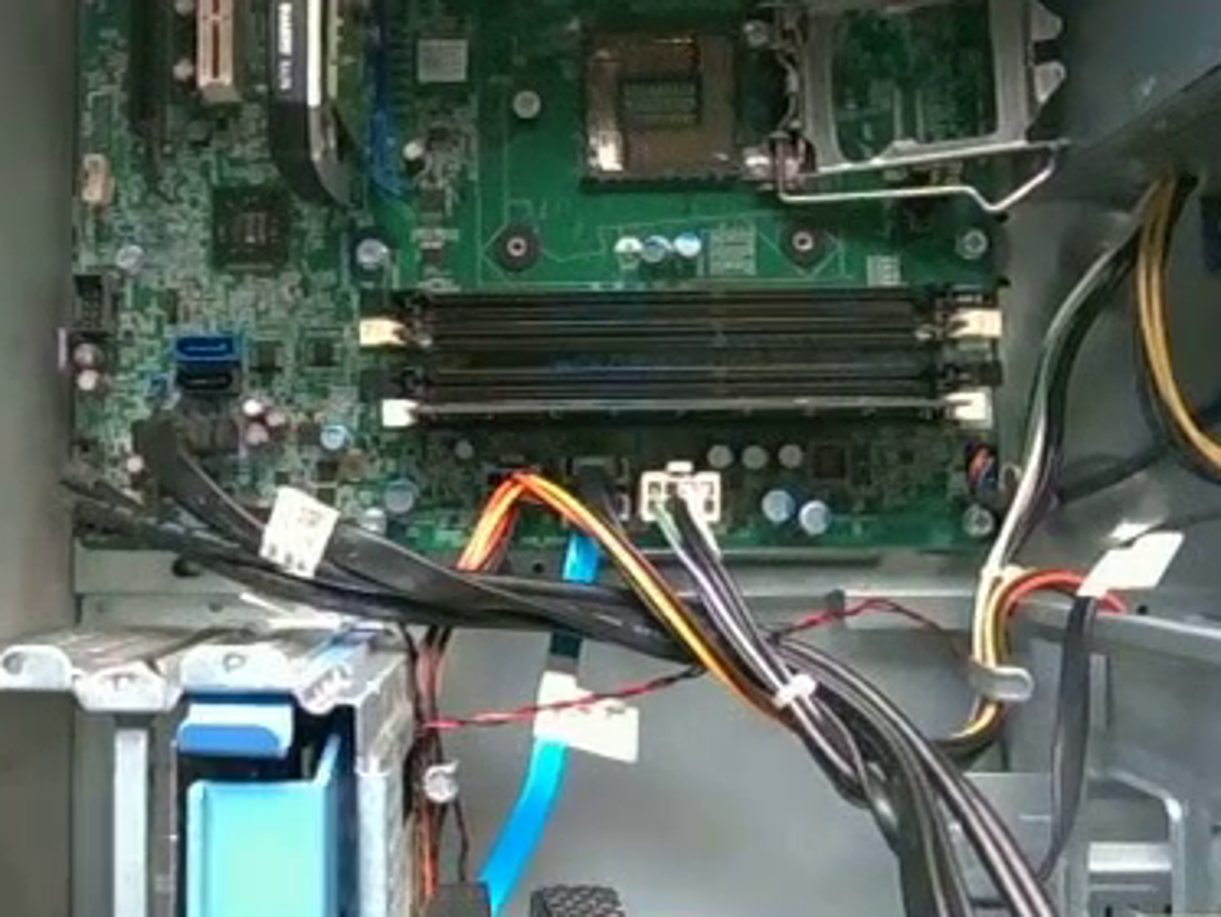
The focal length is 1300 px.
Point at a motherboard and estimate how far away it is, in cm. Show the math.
Location: (558, 31)
Opposite edges: (83, 99), (1036, 99)
Span in pixels = 1036 - 83 = 953 px
Physical span ≈ 24.6 cm
Depth = focal length * physical span / span in pixels = 1300 * 24.6 / 953 = 33.6 cm
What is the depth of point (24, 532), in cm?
31.8
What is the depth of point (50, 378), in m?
0.336
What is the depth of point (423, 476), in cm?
34.2
